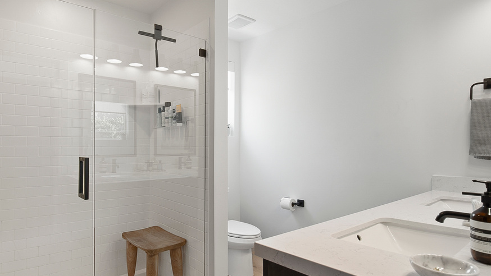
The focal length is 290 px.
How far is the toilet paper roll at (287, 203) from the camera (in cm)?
308.4
